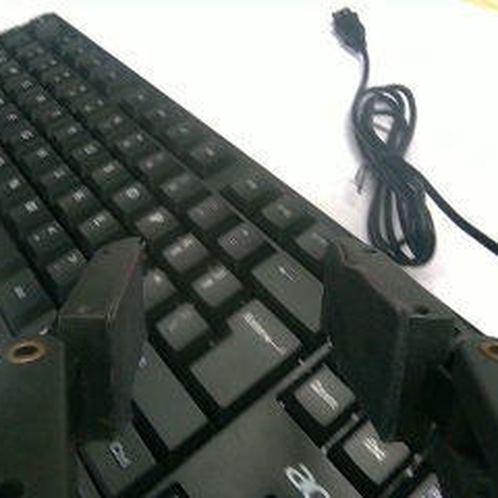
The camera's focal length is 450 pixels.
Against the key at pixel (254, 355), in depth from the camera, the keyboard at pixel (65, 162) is farther.
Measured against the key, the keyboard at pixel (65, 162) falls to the left in the image.
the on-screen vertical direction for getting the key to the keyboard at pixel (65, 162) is up
